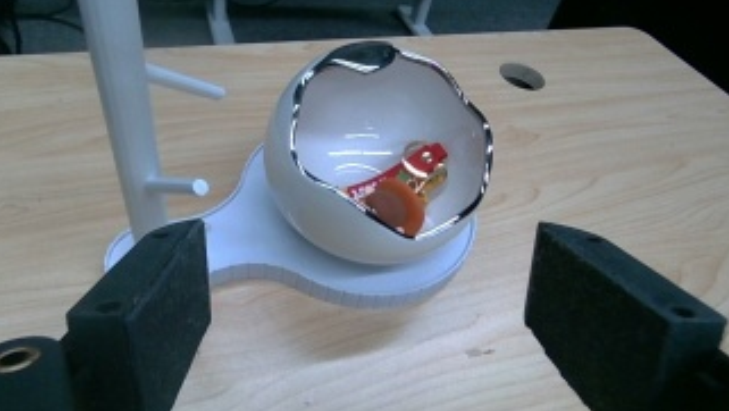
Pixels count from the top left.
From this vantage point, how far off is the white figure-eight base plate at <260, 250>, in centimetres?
31 cm
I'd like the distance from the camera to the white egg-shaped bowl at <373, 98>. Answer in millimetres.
324 mm
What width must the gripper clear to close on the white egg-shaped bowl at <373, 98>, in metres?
0.12 m
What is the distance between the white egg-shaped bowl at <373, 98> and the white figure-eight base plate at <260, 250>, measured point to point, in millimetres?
124 mm
